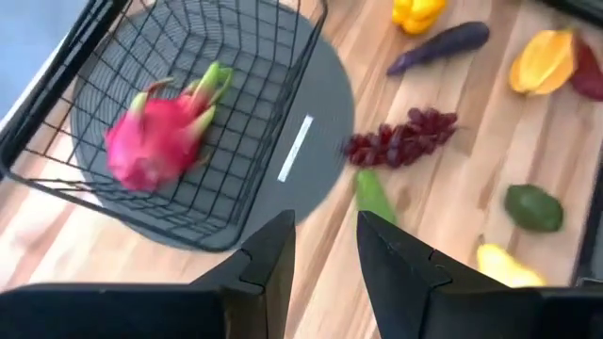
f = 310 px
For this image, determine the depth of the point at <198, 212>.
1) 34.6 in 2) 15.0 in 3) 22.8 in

2) 15.0 in

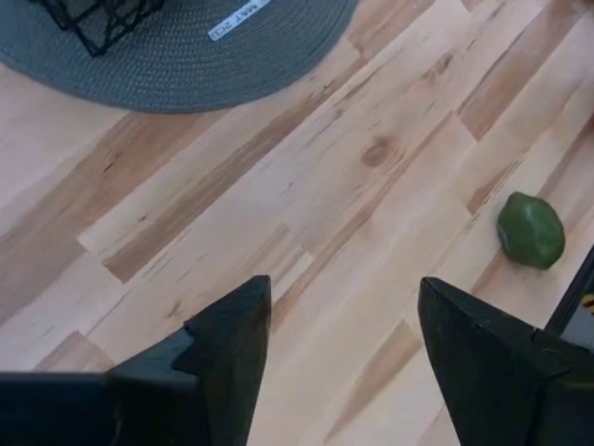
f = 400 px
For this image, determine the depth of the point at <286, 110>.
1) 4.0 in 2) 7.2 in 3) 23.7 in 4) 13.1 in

4) 13.1 in

